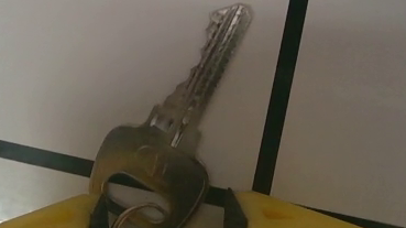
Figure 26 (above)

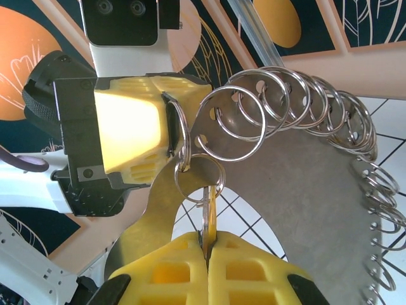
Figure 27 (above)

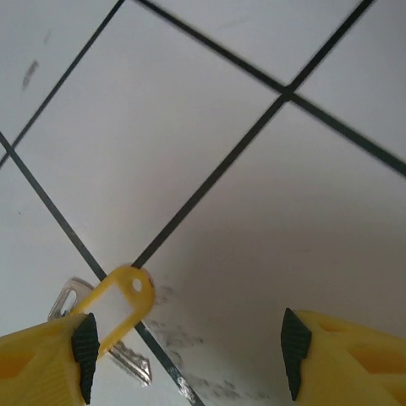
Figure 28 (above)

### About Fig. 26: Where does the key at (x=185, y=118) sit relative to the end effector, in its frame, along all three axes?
0.004 m to the right, 0.018 m up, 0.011 m forward

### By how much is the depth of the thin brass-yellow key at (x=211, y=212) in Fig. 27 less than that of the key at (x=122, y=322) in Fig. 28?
0.043 m

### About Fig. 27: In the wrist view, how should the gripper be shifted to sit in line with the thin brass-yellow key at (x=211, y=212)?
0.001 m to the right, 0.016 m up

